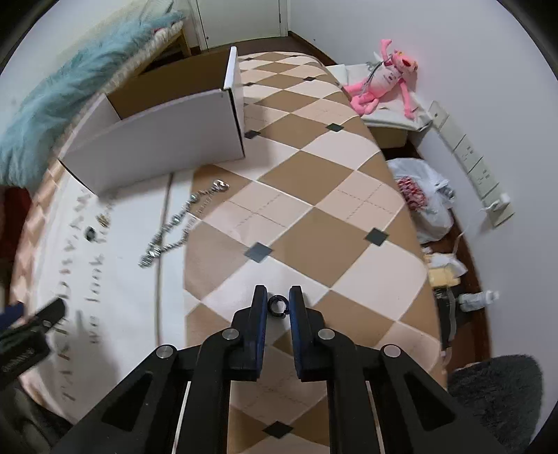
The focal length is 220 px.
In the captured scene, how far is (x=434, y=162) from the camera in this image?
0.57 m

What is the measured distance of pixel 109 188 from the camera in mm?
170

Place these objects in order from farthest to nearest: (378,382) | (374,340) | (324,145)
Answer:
(324,145) > (374,340) > (378,382)

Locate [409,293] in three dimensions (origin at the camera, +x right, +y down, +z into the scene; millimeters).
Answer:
(90, 38, 123)

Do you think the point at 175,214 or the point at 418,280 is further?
the point at 175,214

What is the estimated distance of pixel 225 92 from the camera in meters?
0.11

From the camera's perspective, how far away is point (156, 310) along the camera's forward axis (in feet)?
0.42

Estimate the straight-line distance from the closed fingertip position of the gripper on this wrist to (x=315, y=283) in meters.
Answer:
0.02

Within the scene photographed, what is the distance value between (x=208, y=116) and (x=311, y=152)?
3.62 inches

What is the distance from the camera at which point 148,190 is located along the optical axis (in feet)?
0.56

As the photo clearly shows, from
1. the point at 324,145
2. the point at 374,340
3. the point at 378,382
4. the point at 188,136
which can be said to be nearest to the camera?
the point at 378,382

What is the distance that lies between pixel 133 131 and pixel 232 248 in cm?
12.0

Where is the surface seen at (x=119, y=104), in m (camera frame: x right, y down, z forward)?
(-0.204, -0.171, 0.179)

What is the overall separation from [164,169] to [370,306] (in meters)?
0.20

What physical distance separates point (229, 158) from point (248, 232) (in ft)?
0.24

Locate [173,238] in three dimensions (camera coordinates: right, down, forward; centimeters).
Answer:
(-7.9, 0.1, 14.8)

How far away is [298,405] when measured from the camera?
10.0 cm

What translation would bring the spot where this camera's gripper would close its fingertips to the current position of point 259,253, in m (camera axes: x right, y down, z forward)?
(-0.013, -0.026, 0.012)

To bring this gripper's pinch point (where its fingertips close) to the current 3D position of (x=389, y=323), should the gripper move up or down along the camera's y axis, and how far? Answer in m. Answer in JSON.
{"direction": "down", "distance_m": 0.019}

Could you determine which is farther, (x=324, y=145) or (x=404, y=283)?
(x=324, y=145)

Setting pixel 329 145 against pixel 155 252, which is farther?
pixel 329 145

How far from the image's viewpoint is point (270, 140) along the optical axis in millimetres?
184

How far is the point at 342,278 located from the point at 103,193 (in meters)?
0.24

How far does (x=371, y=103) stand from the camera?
1.942 feet

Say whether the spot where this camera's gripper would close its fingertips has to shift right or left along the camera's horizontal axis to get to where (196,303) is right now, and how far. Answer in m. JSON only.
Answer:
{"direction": "left", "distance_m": 0.055}

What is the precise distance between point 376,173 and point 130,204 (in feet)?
0.73

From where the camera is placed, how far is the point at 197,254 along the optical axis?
142 mm
